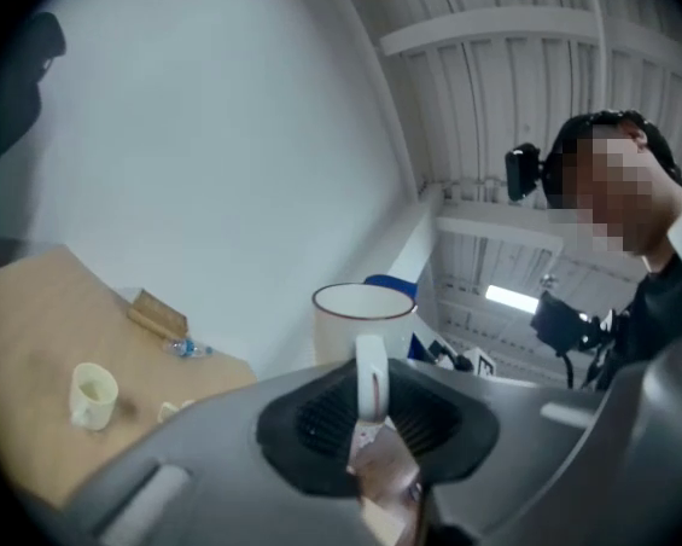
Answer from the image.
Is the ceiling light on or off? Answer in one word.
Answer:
On
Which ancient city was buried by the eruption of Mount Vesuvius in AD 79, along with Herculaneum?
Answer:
Pompeii
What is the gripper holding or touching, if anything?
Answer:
It is at the handle of a white mug with a dark rim.
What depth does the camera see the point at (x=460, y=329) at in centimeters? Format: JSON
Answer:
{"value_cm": 340.4}
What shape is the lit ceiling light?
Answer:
It is a long, narrow rectangle.
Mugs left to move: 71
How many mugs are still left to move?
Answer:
71 mugs
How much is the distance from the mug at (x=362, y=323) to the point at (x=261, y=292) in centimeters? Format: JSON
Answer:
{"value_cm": 91.3}
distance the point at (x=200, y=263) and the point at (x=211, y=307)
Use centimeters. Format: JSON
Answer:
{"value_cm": 20.6}
